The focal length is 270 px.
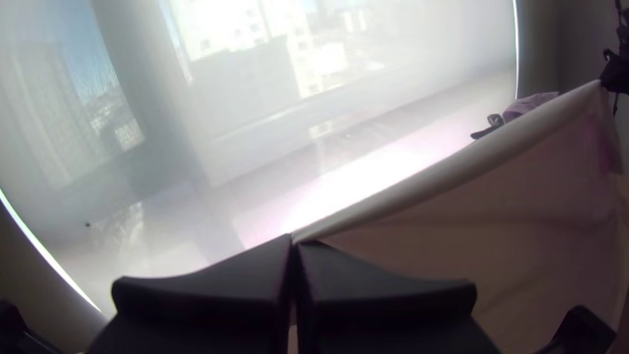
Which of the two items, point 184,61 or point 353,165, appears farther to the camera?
point 353,165

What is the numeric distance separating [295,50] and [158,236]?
541mm

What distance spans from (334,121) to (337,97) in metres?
0.058

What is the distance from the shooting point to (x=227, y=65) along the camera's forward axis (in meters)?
0.469

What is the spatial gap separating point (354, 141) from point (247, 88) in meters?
0.303

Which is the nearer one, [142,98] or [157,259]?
[142,98]

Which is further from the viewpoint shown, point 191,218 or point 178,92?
point 191,218

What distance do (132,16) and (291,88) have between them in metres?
0.368

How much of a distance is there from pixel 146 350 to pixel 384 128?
0.719 meters

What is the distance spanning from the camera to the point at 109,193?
464mm

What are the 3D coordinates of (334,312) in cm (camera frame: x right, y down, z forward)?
(0.4, 2.2, 4.0)

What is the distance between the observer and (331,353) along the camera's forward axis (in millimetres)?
36

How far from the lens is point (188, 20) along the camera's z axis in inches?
15.54

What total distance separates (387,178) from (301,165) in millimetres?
289

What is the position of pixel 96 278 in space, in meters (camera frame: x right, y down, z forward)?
(-0.615, 0.299, 0.527)

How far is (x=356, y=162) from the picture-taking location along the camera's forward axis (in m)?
0.706

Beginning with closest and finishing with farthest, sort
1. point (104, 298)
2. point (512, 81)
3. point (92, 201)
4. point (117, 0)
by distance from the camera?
1. point (117, 0)
2. point (92, 201)
3. point (104, 298)
4. point (512, 81)

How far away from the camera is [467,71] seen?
74.6 centimetres

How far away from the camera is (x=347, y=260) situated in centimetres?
7.1

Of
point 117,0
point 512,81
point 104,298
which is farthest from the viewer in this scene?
point 512,81

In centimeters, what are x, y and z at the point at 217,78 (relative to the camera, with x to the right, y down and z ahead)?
(-18.9, -19.4, 47.2)

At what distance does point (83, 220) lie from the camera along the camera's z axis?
1.493 feet

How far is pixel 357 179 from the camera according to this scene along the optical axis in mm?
731
